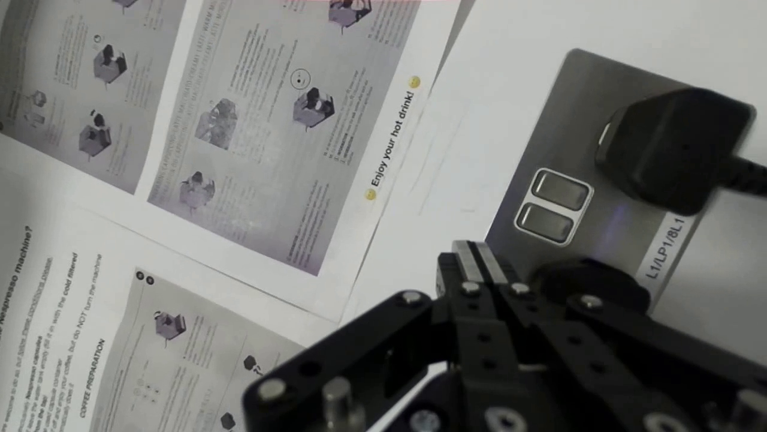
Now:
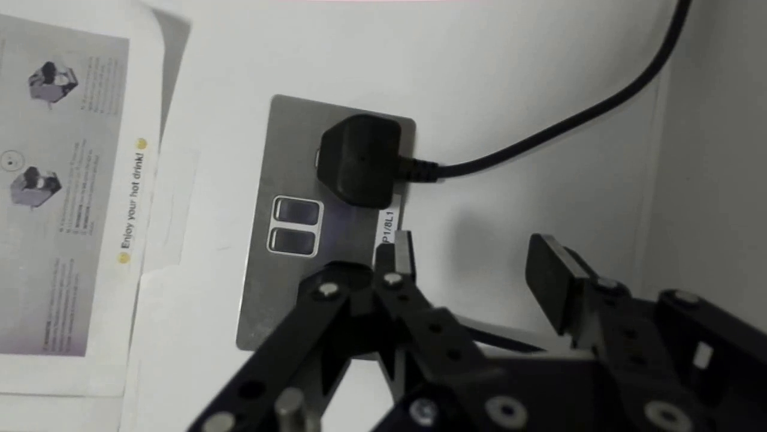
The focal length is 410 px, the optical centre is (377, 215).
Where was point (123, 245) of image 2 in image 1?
[373, 182]
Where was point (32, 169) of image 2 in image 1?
[314, 90]
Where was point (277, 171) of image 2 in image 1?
[550, 140]
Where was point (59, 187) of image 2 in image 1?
[332, 112]
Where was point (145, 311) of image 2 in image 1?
[377, 252]
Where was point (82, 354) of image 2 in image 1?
[316, 274]
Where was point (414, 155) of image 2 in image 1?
[743, 154]
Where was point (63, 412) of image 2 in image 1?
[290, 319]
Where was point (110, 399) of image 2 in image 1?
[328, 322]
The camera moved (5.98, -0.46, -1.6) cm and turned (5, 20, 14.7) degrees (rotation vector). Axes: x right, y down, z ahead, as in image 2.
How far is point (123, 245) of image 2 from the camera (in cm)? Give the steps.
Match in image 1: (373, 182)
Lens distortion: small
With the camera's turn undone = (373, 182) rotated by (-5, -20, -14.7) degrees = (221, 238)
Disparity in x = 221 − 123 = 98 px
Pixels from centre = 221 − 377 = -156 px
Depth = (focal length × move right − pixels from centre × move ahead) / disparity = (410 × 5.98 − (-156) × (-1.6)) / 98 = (2451.8 − 249.6) / 98 = 2202.2 / 98 = 22.5 cm
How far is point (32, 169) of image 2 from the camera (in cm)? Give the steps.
Match in image 1: (314, 90)
Lens distortion: small
With the camera's turn undone = (314, 90) rotated by (-5, -20, -14.7) degrees = (127, 156)
Disparity in x = 127 − 32 = 95 px
Pixels from centre = 127 − 377 = -250 px
Depth = (focal length × move right − pixels from centre × move ahead) / disparity = (410 × 5.98 − (-250) × (-1.6)) / 95 = (2451.8 − 400) / 95 = 2051.8 / 95 = 21.6 cm
